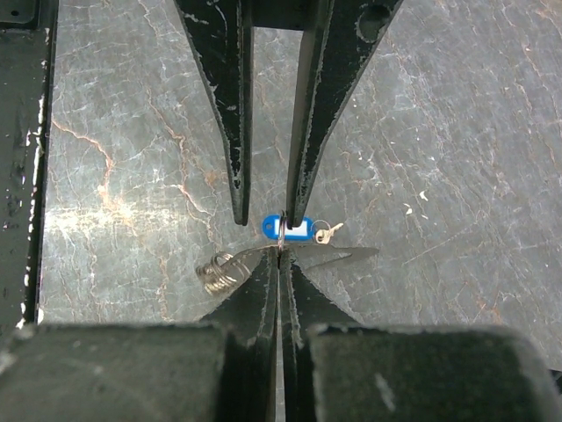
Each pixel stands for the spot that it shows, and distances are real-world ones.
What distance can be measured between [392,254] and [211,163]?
0.192 meters

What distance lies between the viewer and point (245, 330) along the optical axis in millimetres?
71

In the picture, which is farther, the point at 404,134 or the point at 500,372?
the point at 404,134

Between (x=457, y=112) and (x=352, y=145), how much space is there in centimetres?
14.3

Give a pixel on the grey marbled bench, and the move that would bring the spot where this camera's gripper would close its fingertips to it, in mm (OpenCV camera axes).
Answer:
(484, 176), offset (223, -55, 263)

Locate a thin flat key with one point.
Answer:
(343,256)

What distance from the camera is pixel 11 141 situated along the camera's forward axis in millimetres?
318

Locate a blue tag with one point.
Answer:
(294,235)

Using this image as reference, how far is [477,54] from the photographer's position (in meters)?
0.463

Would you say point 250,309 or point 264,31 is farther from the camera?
point 264,31

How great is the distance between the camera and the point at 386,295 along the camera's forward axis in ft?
1.146

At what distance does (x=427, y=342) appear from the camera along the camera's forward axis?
1.27 inches

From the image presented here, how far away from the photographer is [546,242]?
0.405 meters

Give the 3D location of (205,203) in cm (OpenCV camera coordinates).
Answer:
(-6.7, -0.7, 33.8)

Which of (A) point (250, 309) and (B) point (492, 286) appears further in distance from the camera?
(B) point (492, 286)

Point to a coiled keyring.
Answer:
[218,272]

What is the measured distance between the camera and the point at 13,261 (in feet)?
0.961

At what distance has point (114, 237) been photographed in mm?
314

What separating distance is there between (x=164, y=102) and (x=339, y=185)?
184mm

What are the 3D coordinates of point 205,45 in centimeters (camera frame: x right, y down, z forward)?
(-2.0, -4.4, 10.1)

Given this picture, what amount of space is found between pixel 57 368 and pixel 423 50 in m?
0.497
